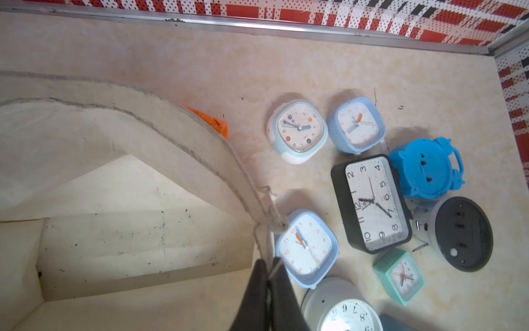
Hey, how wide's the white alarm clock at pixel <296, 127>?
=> About 0.10 meters.
